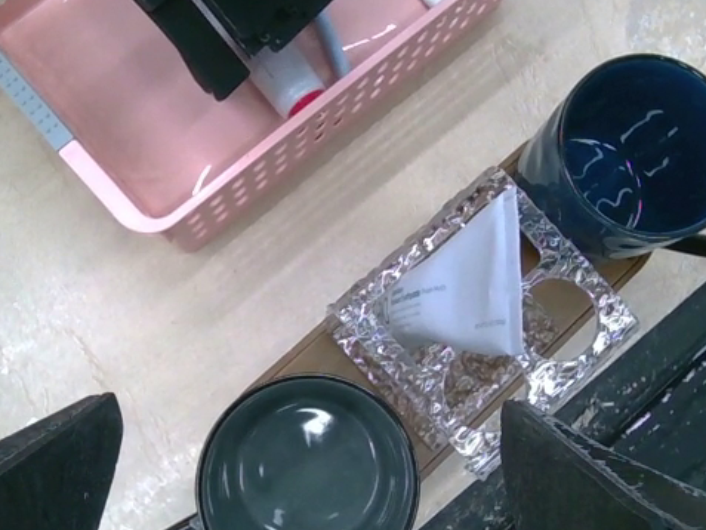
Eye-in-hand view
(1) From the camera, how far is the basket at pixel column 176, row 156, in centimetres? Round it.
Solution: 39 centimeters
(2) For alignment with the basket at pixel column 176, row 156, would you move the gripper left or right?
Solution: left
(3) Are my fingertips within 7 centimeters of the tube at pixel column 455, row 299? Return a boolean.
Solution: false
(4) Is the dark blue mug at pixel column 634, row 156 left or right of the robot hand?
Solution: right
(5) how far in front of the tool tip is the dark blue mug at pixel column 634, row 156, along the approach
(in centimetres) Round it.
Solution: 22 centimeters
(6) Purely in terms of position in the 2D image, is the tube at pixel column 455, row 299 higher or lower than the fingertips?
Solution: higher
